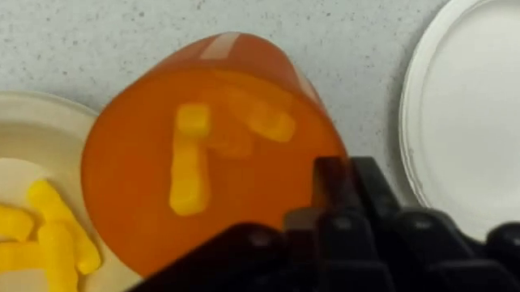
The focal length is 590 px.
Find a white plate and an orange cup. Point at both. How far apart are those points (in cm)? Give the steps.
White plate: pixel (504, 95), depth ≈ 41.7 cm
Orange cup: pixel (230, 73), depth ≈ 17.2 cm
Offset in the image plane ≈ 19.2 cm
Depth offset = 41.7 − 17.2 = 24.5 cm
Distance = √(offset in the image plane² + depth offset²) = √(19.2² + 24.5²) = 31.1 cm
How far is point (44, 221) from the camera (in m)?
0.29
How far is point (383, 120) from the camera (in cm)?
38.0
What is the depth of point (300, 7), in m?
0.34
